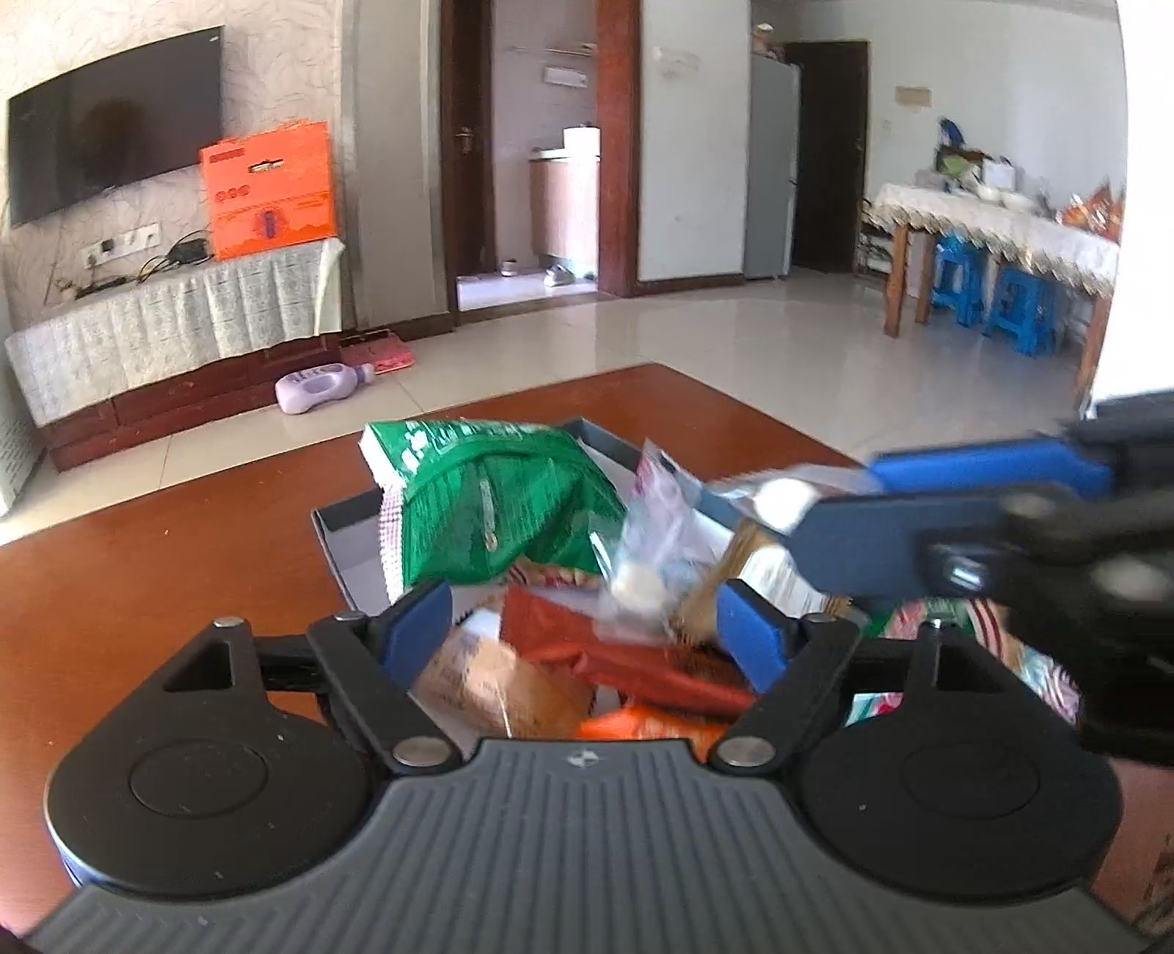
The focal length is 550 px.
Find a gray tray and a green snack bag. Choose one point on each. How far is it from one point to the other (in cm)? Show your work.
Gray tray: pixel (331, 518), depth: about 25.3 cm
Green snack bag: pixel (492, 500), depth: about 22.2 cm
Gap in the image plane: about 9.1 cm
Depth gap = 25.3 - 22.2 = 3.1 cm
Straight-line distance = sqrt(gap in the image plane^2 + depth gap^2) = sqrt(9.1^2 + 3.1^2) = 9.6 cm
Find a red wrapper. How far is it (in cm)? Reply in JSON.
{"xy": [624, 654], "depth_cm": 16.5}
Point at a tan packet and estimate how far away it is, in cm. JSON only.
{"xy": [489, 679], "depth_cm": 16.8}
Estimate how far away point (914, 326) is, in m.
2.62
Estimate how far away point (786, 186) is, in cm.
314.2
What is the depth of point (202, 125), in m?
1.32
